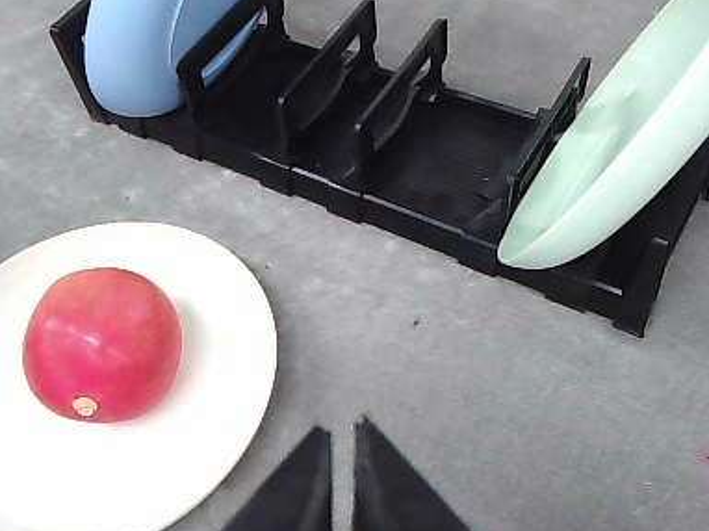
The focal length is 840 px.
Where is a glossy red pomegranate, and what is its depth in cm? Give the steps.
Position in the image: (104, 329)
Endpoints: (25, 345), (180, 345)
Apparent size = 180 - 25 = 155 px
Physical size: about 7.6 cm
Distance = focal length * physical size / apparent size = 840 * 7.6 / 155 = 41.2 cm
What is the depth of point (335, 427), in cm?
43.7
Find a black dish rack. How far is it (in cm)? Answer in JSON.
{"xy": [409, 155], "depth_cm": 54.1}
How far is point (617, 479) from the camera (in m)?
0.403
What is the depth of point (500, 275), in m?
0.483
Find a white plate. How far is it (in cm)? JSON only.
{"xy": [13, 479], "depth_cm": 43.2}
